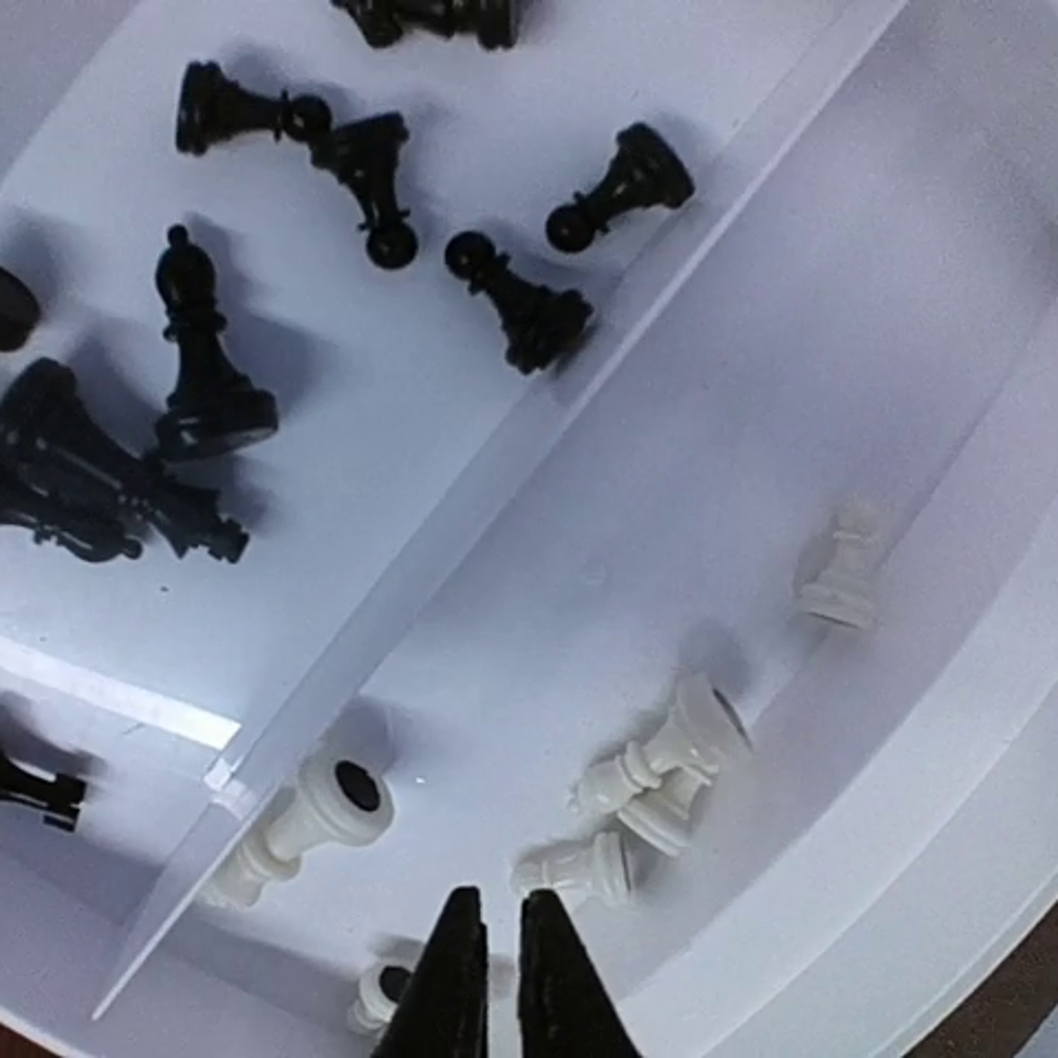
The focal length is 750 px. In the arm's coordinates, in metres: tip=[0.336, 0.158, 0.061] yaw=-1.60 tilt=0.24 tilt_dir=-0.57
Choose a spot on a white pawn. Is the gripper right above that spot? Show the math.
White pawn: at (840, 596)
Spot straight below the gripper: (469, 758)
Offset right in the image: about 0.075 m
Offset up in the image: about 0.028 m
Image right, in the arm's axes = (cos(yaw), sin(yaw)) = (cos(-1.60), sin(-1.60)) = (-0.029, -1.000)
Image up, in the arm's axes = (-sin(yaw), cos(yaw)) = (1.000, -0.029)
Move = offset right * image right + offset up * image up = 0.075 * (-0.029, -1.000) + 0.028 * (1.000, -0.029) = (0.026, -0.076) m
Target = tip + move = (0.336, 0.158) + (0.026, -0.076) = (0.362, 0.082) m
Distance to move = sqrt(0.026^2 + (-0.076)^2) = 0.080 m
Lined up (within 0.02 m)? 0.080 >= 0.02, so no
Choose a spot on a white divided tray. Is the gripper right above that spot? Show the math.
White divided tray: at (909, 307)
Spot straight below the gripper: (469, 758)
Offset right in the image: about 0.091 m
Offset up in the image: about 0.087 m
Image right, in the arm's axes = (cos(yaw), sin(yaw)) = (cos(-1.60), sin(-1.60)) = (-0.029, -1.000)
Image up, in the arm's axes = (-sin(yaw), cos(yaw)) = (1.000, -0.029)
Move = offset right * image right + offset up * image up = 0.091 * (-0.029, -1.000) + 0.087 * (1.000, -0.029) = (0.084, -0.094) m
Target = tip + move = (0.336, 0.158) + (0.084, -0.094) = (0.420, 0.064) m
Distance to move = sqrt(0.084^2 + (-0.094)^2) = 0.126 m
Lined up (within 0.02 m)? 0.126 >= 0.02, so no
